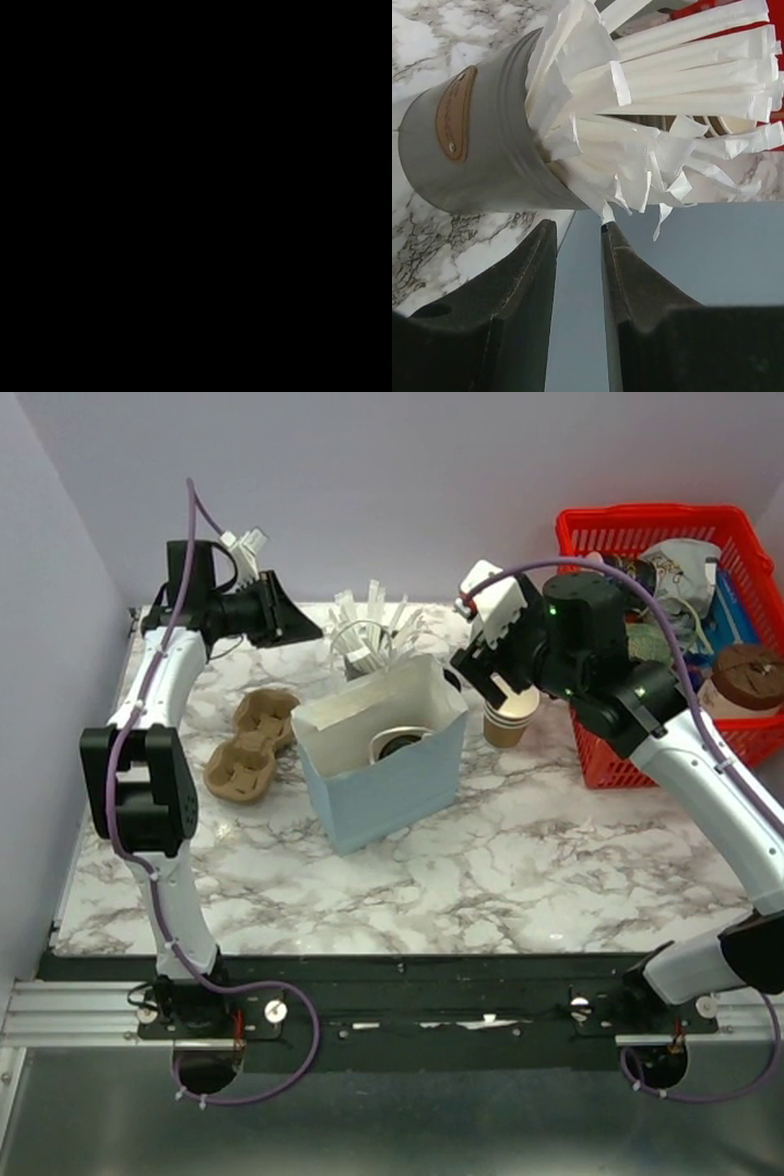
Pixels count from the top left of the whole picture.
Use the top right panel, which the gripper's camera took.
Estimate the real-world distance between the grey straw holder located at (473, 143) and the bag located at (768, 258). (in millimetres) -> 186 millimetres
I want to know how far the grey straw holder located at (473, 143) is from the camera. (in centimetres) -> 22.9 centimetres or so.
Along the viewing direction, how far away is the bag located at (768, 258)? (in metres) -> I'd say 0.259 metres.
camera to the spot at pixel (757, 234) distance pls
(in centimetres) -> It's 27.3 centimetres away.
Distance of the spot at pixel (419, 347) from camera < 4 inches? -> yes
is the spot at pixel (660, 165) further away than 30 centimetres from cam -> no
